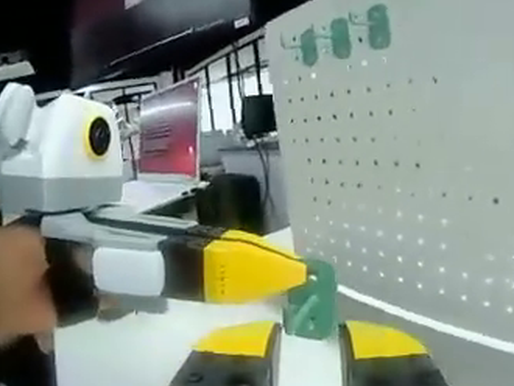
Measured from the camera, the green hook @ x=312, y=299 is 146 millimeters away.
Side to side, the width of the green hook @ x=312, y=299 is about 24 millimeters.
